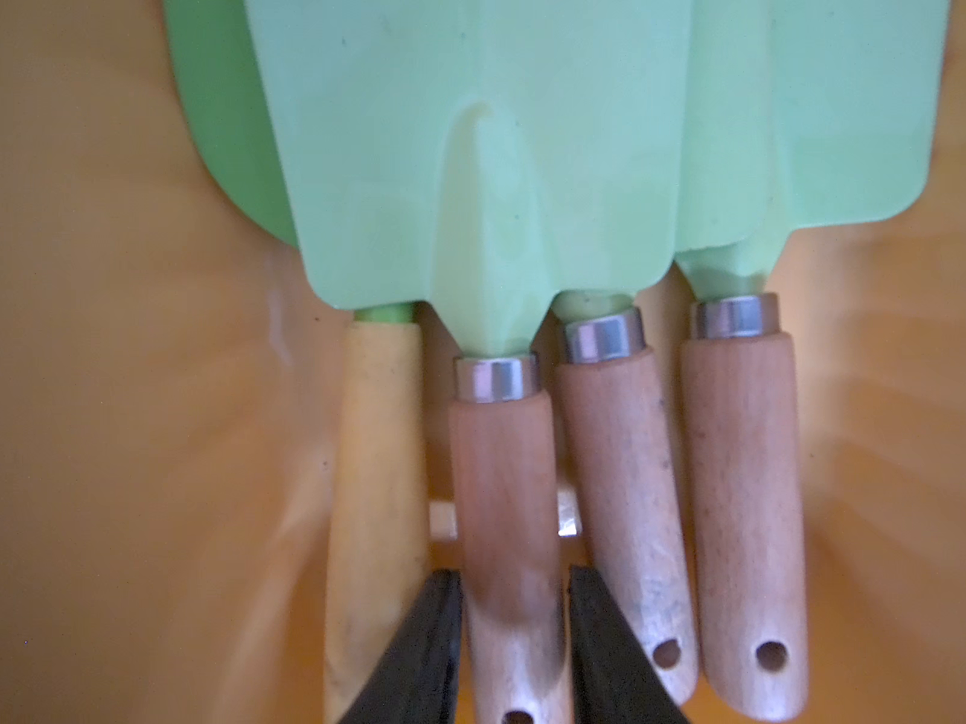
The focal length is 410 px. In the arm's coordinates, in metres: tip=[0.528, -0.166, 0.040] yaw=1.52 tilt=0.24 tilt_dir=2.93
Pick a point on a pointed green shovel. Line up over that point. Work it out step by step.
Pointed green shovel: at (815, 92)
Where the gripper would land: (513, 590)
Error right in the picture ≈ 0.059 m
Error up in the picture ≈ 0.101 m
Picture right, in the arm's axes = (cos(yaw), sin(yaw)) = (cos(1.52), sin(1.52)) = (0.051, 0.999)
Picture up, in the arm's axes = (-sin(yaw), cos(yaw)) = (-0.999, 0.051)
Move = error right × picture right + error up × picture up = 0.059 × (0.051, 0.999) + 0.101 × (-0.999, 0.051) = (-0.098, 0.064) m
Goal = tip + move = (0.528, -0.166) + (-0.098, 0.064) = (0.430, -0.102) m
Distance to move = √((-0.098)² + 0.064²) = 0.117 m
Lined up to begin with (within 0.02 m)? 0.117 ≥ 0.02, so no
